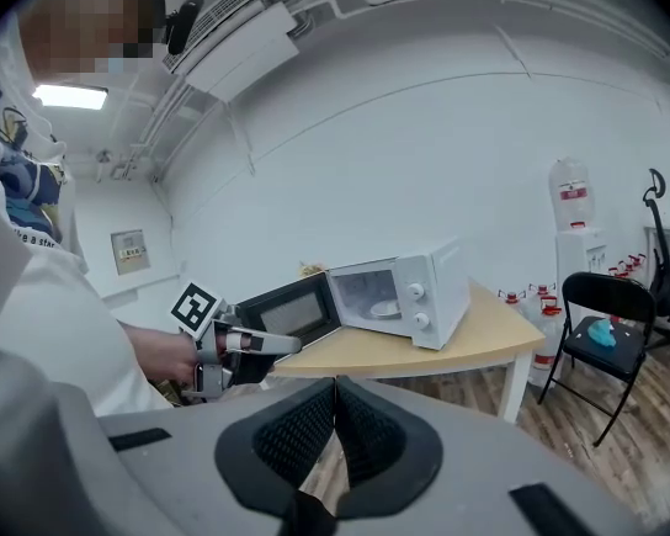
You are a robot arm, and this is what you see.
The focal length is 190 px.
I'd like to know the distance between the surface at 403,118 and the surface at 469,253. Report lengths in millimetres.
1068 mm.
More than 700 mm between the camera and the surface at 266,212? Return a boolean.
True
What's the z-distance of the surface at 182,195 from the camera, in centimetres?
204.2 cm.
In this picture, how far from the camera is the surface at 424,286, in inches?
15.4 in.
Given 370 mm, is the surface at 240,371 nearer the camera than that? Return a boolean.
True
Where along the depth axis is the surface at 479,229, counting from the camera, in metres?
1.063 m.
